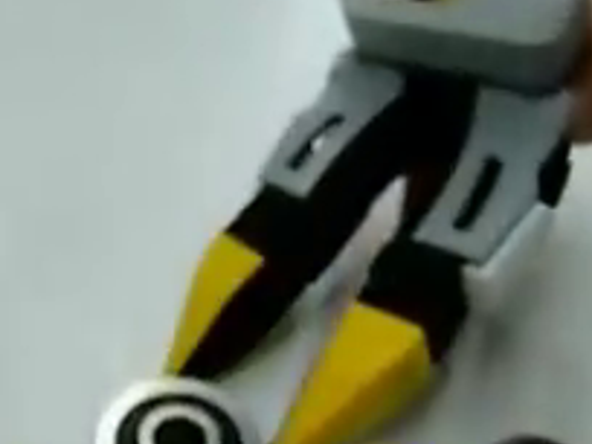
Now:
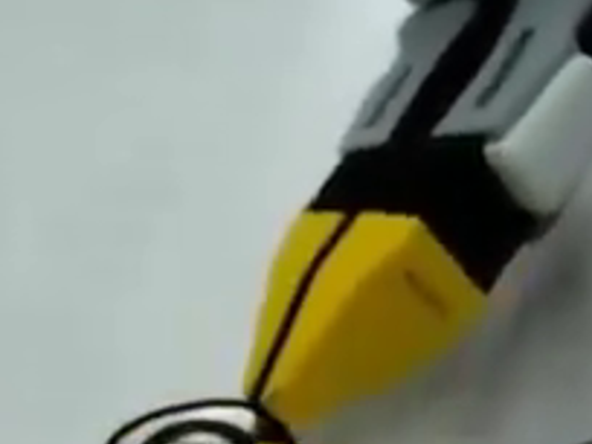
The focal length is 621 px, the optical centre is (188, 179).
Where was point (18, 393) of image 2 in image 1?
[7, 355]
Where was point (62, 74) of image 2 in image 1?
[43, 70]
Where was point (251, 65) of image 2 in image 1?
[222, 89]
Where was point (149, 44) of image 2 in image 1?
[127, 56]
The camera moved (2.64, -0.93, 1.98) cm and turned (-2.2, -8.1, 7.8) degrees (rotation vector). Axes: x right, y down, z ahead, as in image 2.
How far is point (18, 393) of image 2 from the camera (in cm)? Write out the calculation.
Same point in image 1: (7, 355)
Lens distortion: too large to triangulate
Estimated depth ≈ 16.5 cm
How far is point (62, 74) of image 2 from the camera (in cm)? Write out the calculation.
Same point in image 1: (43, 70)
Lens distortion: small
Corrected for the turn = (43, 70) rotated by (2.2, 8.1, -7.8) degrees = (118, 63)
Shift in x = 118 - 62 = 56 px
Pixels from centre = 118 - 188 = -70 px
Depth = (focal length · move right - pixels from centre · move ahead) / shift = (621 · 2.64 - (-70) · 1.98) / 56 = (1639.44 - (-138.6)) / 56 = 1778.04 / 56 = 31.8 cm
